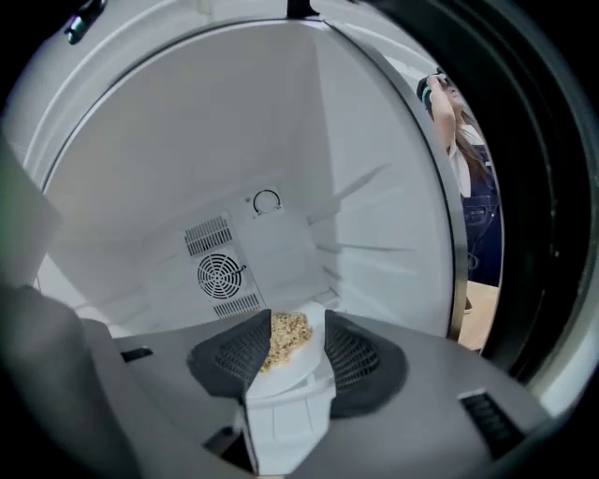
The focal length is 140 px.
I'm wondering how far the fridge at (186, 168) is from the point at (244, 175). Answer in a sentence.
The vector from the point at (244, 175) to the fridge at (186, 168) has a length of 8.9 centimeters.
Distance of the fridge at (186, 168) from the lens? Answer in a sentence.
The fridge at (186, 168) sits 12.7 centimeters from the camera.
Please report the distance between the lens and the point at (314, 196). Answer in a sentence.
The estimated depth of the point at (314, 196) from the camera is 14.9 centimeters.
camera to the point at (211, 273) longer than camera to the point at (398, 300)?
Yes
